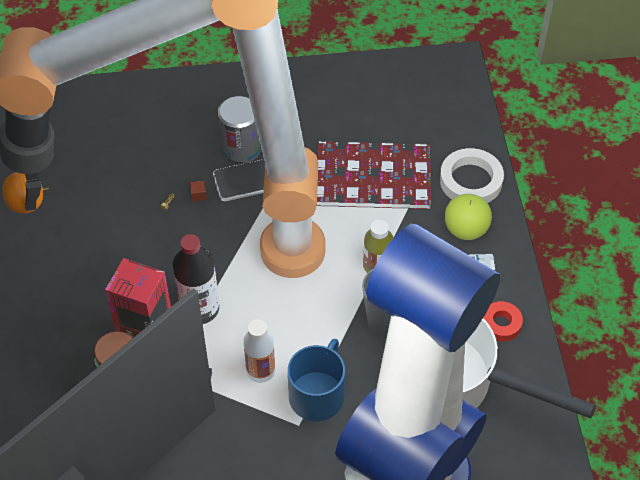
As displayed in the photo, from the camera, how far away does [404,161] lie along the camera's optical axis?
2.303 m

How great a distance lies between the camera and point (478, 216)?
2163 mm

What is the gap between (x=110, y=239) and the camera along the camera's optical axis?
2.220 meters

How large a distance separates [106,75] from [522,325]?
0.944 m

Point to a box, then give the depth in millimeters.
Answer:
[136, 296], 1923 millimeters

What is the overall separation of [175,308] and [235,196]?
658mm

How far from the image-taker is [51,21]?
12.140 ft

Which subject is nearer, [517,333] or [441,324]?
[441,324]

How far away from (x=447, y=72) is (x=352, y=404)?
2.456 ft

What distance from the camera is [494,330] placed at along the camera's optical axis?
2.089 m

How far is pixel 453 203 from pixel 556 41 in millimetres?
1489

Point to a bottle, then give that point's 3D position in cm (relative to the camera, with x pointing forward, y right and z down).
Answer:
(375, 243), at (210.4, 9.3, 0.6)

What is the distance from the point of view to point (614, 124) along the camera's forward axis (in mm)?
3470

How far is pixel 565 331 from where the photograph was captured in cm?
308.8

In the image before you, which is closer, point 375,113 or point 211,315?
point 211,315

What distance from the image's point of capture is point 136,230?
2231 mm

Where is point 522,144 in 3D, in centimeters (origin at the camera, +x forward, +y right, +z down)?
(343.0, 55.1, -26.0)

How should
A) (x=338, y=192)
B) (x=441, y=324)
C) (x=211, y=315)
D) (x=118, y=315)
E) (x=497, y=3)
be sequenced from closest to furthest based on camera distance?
(x=441, y=324) < (x=118, y=315) < (x=211, y=315) < (x=338, y=192) < (x=497, y=3)

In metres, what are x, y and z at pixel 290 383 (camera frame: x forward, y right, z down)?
(1.962, -0.046, 0.223)
